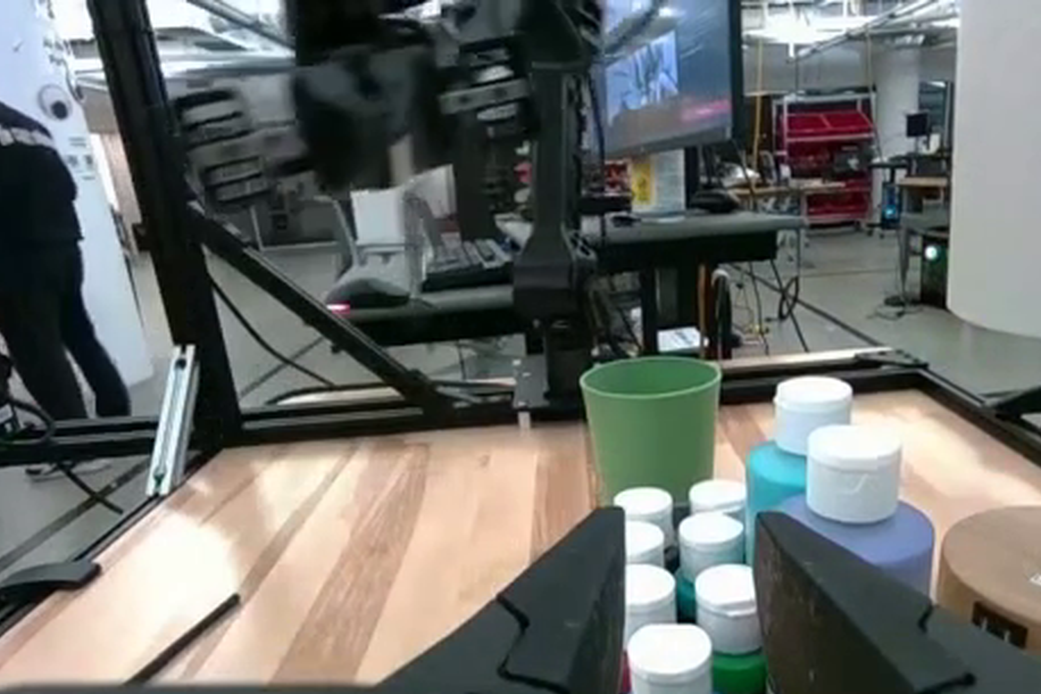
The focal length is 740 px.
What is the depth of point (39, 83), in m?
3.119
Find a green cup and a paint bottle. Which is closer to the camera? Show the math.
Green cup: pixel (646, 431), depth ≈ 42.8 cm
Paint bottle: pixel (726, 581), depth ≈ 26.5 cm
Compare the depths: 26.5 < 42.8
Answer: paint bottle
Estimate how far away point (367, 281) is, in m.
1.134
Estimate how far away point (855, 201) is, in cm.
515.6
